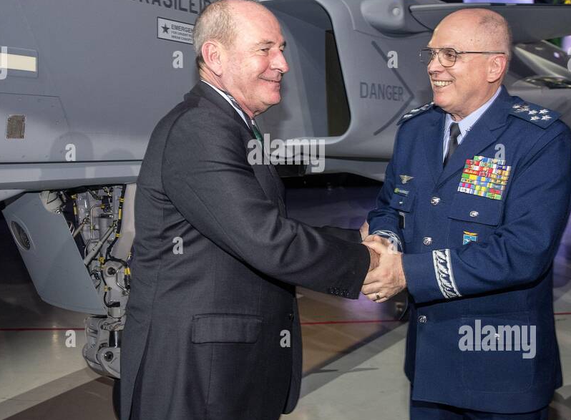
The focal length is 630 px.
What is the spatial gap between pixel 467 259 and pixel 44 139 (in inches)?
76.6

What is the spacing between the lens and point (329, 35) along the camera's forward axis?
173 inches

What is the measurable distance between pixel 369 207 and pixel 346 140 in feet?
28.5

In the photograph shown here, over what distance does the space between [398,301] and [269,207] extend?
4.35 m

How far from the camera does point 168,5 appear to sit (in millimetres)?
3211

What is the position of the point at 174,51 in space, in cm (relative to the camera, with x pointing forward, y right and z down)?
(322, -57, -82)

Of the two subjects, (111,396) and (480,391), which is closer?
(480,391)

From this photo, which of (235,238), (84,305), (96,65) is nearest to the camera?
(235,238)

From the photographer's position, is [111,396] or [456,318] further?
[111,396]

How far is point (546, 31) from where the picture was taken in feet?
16.5

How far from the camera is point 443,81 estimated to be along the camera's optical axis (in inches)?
72.3

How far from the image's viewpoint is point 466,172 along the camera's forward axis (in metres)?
1.82

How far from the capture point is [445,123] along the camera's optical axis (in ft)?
6.65

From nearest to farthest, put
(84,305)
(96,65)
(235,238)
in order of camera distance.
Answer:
(235,238), (96,65), (84,305)

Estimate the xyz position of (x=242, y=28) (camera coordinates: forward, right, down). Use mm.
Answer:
(1712, -117, -501)

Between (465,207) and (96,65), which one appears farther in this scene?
(96,65)

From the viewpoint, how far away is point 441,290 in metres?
1.71

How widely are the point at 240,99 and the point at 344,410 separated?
2280 millimetres

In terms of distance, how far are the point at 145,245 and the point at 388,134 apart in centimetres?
266

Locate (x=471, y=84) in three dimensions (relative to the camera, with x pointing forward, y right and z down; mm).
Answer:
(1811, 541, -364)

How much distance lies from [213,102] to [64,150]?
1407mm

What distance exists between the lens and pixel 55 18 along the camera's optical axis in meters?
2.72

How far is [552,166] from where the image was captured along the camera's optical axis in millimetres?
1700
